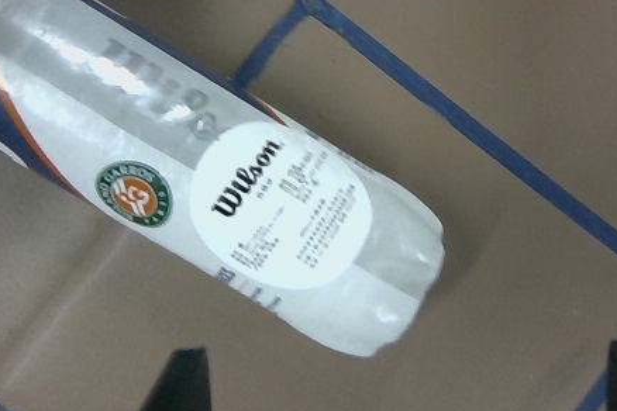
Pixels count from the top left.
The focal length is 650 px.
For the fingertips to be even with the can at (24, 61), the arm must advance 87 mm.
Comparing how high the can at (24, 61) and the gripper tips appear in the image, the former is higher.
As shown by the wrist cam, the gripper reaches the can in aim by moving up.
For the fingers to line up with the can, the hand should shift 134 mm left.
